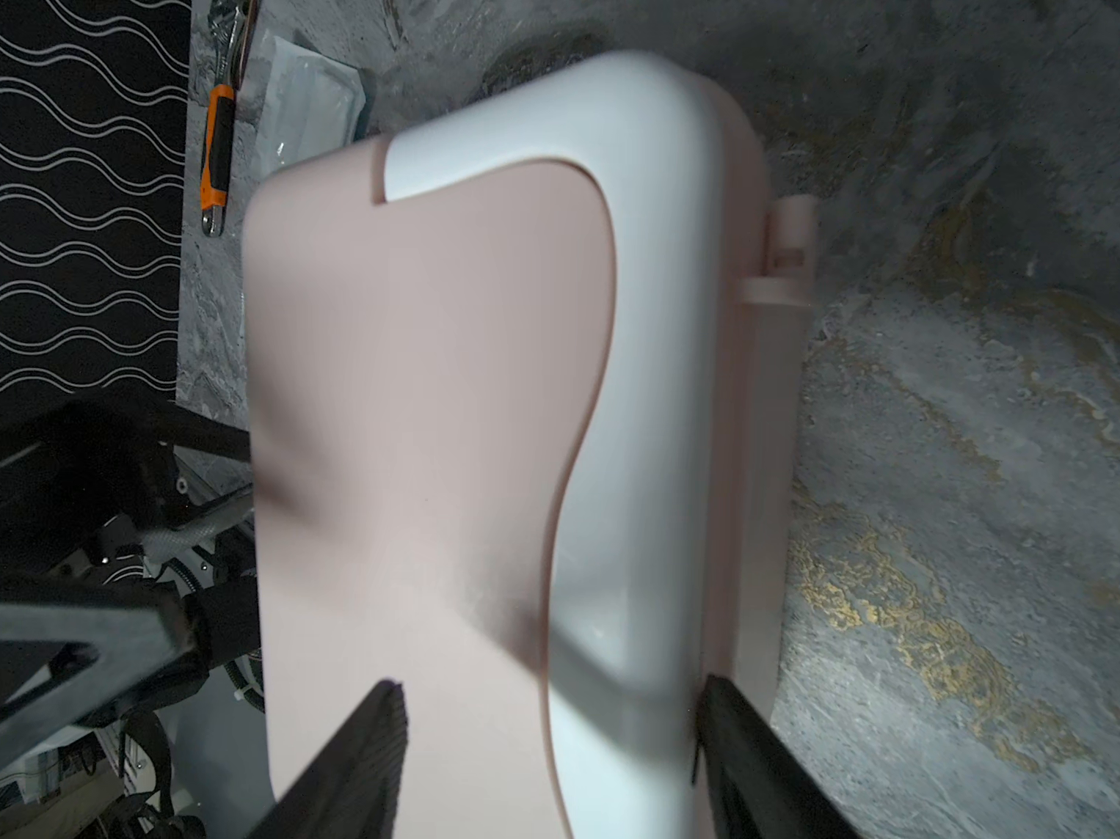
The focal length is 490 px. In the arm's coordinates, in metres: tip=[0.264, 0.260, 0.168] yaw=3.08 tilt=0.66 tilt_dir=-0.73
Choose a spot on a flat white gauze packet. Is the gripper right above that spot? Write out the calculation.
Flat white gauze packet: pixel (311, 100)
Going straight down, the gripper lands at: (567, 703)
Error right in the image ≈ -0.304 m
Error up in the image ≈ 0.254 m
Image right, in the arm's axes = (cos(yaw), sin(yaw)) = (cos(3.08), sin(3.08)) = (-0.998, 0.062)
Image up, in the arm's axes = (-sin(yaw), cos(yaw)) = (-0.062, -0.998)
Move = error right × image right + error up × image up = -0.304 × (-0.998, 0.062) + 0.254 × (-0.062, -0.998) = (0.288, -0.272) m
Target = tip + move = (0.264, 0.260) + (0.288, -0.272) = (0.552, -0.012) m
Distance to move = √(0.288² + (-0.272)²) = 0.396 m
Lined up (within 0.02 m)? 0.396 ≥ 0.02, so no
